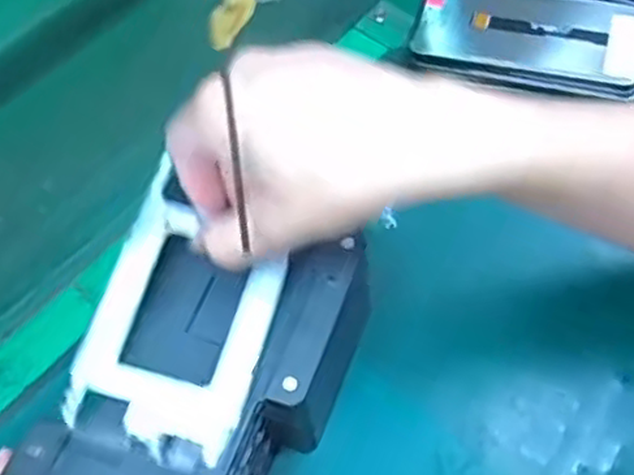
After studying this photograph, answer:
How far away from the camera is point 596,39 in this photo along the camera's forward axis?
50.3cm

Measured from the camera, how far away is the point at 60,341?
479mm

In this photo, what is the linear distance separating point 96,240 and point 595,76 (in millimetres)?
348

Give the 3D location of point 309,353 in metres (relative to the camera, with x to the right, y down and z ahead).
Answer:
(-0.003, 0.055, 0.364)

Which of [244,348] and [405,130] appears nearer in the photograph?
[405,130]

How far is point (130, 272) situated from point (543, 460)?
0.249 m

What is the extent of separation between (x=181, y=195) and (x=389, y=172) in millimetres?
120

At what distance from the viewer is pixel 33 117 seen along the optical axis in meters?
0.556

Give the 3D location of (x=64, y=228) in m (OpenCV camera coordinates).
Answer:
(-0.168, -0.007, 0.523)

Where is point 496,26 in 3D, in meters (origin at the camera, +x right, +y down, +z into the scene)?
(0.127, -0.149, 0.521)

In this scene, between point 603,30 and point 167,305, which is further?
point 603,30

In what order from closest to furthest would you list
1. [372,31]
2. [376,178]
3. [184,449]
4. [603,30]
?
[376,178] < [184,449] < [603,30] < [372,31]

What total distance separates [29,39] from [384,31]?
0.266m

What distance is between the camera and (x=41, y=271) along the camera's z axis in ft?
1.670

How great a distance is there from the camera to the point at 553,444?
0.428 metres

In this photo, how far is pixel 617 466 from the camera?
0.415 metres

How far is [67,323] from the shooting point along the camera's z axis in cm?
48.7

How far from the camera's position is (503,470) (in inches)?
16.57

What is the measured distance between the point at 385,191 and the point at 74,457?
183 millimetres

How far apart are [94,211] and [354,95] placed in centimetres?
27.1

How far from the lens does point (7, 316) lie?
1.618 ft

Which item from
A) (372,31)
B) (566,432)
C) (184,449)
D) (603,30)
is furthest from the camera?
(372,31)

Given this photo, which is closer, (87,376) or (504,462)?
(87,376)
